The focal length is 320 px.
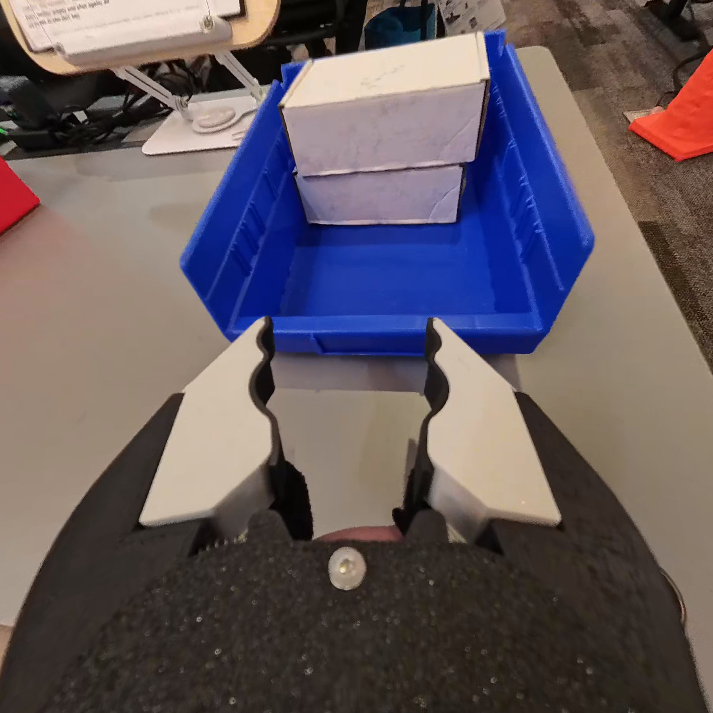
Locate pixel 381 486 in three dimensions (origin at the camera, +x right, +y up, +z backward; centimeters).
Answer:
(1.5, -8.1, -20.1)

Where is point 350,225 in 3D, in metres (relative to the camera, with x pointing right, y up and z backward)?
(-0.007, 0.138, -0.327)

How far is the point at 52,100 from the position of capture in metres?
1.36

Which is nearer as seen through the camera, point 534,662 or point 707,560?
point 534,662

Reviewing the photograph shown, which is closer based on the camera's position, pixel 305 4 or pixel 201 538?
pixel 201 538

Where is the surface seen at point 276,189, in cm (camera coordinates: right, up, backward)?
(-7.3, 15.1, -27.9)

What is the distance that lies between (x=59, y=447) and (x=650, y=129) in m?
2.00

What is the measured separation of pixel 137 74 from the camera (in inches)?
17.02

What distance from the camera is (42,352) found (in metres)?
0.30

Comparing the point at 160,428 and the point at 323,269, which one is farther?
the point at 323,269

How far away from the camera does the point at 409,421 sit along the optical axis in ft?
0.72

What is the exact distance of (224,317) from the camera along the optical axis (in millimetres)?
214

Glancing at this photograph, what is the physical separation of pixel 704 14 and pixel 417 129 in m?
3.03

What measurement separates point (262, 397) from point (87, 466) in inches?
8.89

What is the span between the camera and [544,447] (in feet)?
0.24

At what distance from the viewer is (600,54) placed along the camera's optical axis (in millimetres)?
1718

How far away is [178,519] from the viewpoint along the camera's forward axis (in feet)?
0.20

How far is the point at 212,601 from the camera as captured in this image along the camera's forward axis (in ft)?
0.15

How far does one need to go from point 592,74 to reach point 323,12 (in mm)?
1405

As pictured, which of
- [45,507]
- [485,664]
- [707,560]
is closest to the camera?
[485,664]

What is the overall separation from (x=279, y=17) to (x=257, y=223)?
1.78 m

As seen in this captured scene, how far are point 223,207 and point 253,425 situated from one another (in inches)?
7.50

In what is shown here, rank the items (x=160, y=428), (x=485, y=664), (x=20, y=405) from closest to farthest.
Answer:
1. (x=485, y=664)
2. (x=160, y=428)
3. (x=20, y=405)
